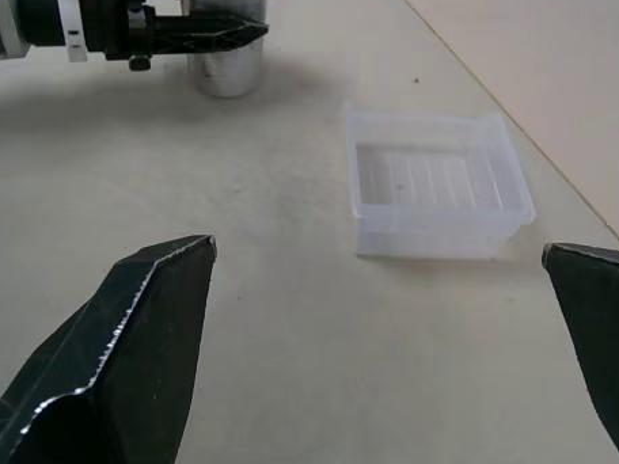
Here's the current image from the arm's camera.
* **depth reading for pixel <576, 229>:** 32.1 cm.
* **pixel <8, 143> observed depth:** 31.7 cm.
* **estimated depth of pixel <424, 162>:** 34.5 cm.
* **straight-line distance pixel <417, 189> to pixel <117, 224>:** 17.5 cm.
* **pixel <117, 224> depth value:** 29.3 cm.
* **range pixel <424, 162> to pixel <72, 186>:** 21.2 cm.
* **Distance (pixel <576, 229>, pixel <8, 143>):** 34.3 cm.
